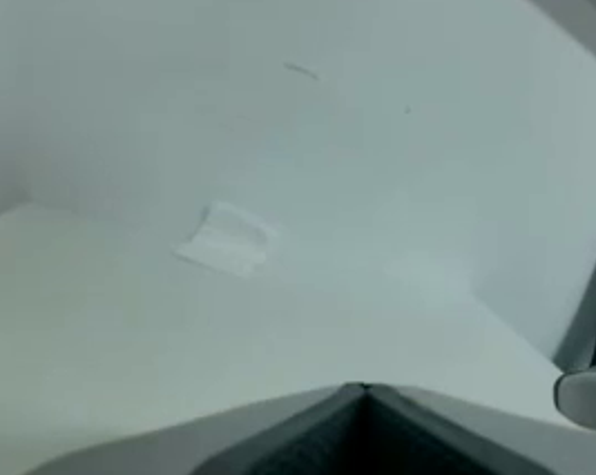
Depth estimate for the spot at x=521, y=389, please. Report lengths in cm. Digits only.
34.9
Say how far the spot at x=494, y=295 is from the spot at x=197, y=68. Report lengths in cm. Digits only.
71.1
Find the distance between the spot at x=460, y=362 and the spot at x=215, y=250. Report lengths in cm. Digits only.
37.8
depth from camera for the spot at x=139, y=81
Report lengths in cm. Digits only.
44.0
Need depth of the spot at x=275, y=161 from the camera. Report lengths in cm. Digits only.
50.1
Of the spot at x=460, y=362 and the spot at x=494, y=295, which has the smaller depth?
spot at x=460, y=362
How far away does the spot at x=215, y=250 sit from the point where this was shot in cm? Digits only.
50.8
